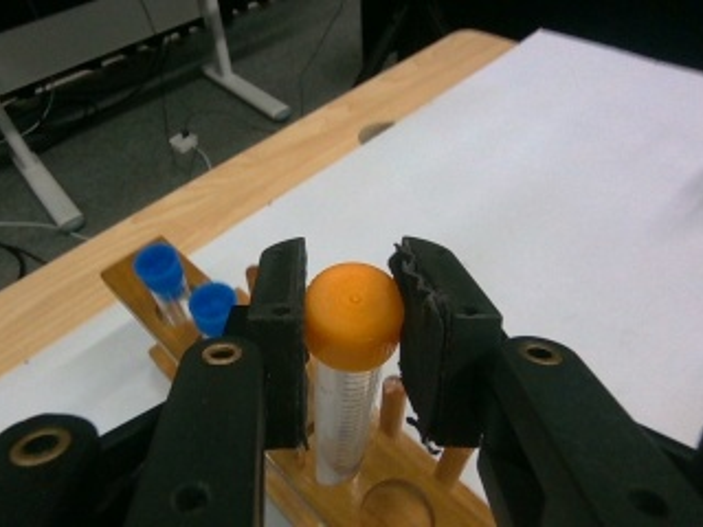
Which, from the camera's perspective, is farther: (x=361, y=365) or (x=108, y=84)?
(x=108, y=84)

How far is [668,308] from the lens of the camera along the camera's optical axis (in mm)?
304

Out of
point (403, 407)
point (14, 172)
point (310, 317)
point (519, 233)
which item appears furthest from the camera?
point (14, 172)

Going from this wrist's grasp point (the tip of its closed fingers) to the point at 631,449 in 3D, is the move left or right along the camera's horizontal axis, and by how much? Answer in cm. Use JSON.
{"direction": "right", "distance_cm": 3.2}

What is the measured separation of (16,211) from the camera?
1302 millimetres

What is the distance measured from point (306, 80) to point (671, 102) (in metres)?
1.460

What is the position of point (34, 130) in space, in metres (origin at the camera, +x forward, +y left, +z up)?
(1.567, 1.110, 0.466)

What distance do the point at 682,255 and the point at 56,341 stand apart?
1.390 ft

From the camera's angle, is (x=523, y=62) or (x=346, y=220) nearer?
(x=346, y=220)

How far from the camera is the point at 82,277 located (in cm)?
35.0

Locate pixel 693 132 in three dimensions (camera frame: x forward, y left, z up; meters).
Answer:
(0.422, -0.283, 0.109)

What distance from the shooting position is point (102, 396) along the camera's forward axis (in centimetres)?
26.4

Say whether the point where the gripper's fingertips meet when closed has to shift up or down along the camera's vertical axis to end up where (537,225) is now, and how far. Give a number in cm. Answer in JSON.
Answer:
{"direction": "up", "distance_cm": 3.5}

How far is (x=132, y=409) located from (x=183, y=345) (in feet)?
0.334

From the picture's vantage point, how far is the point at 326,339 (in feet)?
0.270

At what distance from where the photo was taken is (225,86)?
1690mm

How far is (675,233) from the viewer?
34.5 cm

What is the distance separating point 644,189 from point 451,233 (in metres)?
0.154

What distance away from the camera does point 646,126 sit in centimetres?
43.1

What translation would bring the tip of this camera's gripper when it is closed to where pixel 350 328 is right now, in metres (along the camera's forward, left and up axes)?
(-0.032, -0.001, -0.003)

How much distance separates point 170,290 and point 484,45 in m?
0.543

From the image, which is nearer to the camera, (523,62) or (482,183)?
(482,183)

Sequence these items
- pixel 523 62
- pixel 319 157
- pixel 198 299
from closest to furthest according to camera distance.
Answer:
pixel 198 299 < pixel 319 157 < pixel 523 62

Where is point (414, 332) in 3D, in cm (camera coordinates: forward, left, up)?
(8.5, -1.1, -1.2)

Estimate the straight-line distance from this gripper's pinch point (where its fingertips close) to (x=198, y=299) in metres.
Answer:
0.067

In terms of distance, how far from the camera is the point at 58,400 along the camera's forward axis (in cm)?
26.3

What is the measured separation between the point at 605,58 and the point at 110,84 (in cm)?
182.1
